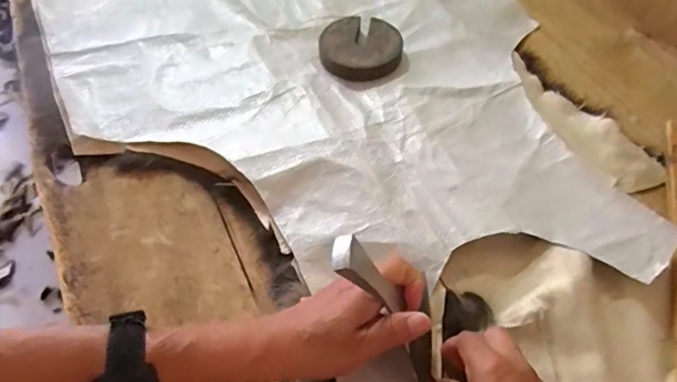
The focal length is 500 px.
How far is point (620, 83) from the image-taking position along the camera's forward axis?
58.8 cm

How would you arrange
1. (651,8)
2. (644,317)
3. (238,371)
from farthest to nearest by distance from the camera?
1. (651,8)
2. (644,317)
3. (238,371)

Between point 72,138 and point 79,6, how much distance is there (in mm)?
203

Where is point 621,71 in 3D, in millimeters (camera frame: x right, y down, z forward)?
(343, -144, 600)

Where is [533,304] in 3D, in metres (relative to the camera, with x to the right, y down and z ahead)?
(0.153, 0.089, 0.390)

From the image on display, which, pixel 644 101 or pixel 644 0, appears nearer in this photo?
pixel 644 101

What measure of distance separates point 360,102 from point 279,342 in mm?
303

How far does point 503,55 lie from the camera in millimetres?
585

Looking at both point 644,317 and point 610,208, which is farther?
point 610,208

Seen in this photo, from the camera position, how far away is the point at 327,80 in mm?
567

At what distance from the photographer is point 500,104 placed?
53.0 cm

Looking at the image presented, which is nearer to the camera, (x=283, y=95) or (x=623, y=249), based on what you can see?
(x=623, y=249)

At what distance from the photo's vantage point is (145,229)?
1.494 ft

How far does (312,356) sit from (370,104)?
11.94 inches

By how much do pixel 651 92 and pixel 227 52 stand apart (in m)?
0.495

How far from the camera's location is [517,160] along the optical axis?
0.489 m

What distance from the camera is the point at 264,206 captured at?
45.3cm

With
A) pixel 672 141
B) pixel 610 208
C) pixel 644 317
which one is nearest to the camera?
pixel 644 317

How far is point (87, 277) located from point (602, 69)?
0.602 m

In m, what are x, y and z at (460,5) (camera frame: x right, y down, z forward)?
(0.164, -0.248, 0.667)

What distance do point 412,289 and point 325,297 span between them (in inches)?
2.52

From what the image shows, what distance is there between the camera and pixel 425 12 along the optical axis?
628mm

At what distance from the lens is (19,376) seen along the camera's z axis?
27.0cm
